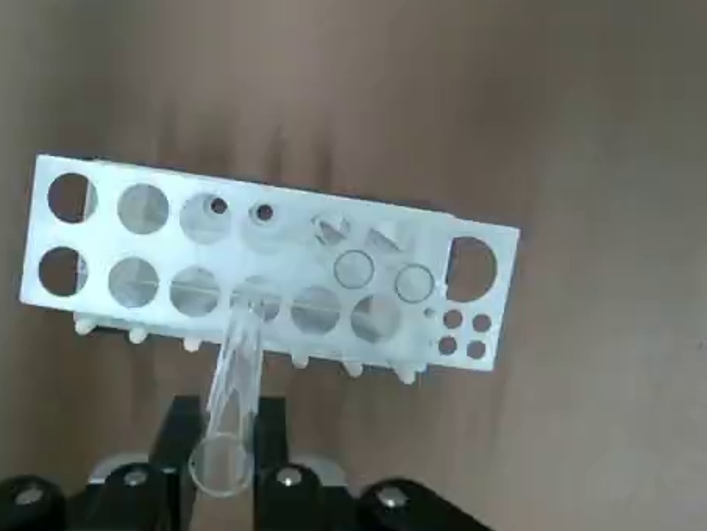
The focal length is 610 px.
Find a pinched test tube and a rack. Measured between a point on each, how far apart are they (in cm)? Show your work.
Pinched test tube: pixel (233, 383), depth ~ 16.3 cm
Rack: pixel (117, 263), depth ~ 27.5 cm
Offset across the image ~ 6.4 cm
Depth offset = 27.5 - 16.3 = 11.2 cm
Distance = sqrt(offset across the image**2 + depth offset**2) = sqrt(6.4**2 + 11.2**2) = 12.9 cm
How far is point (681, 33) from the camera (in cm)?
36.2
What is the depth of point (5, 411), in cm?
38.0
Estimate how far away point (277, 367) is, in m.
0.379
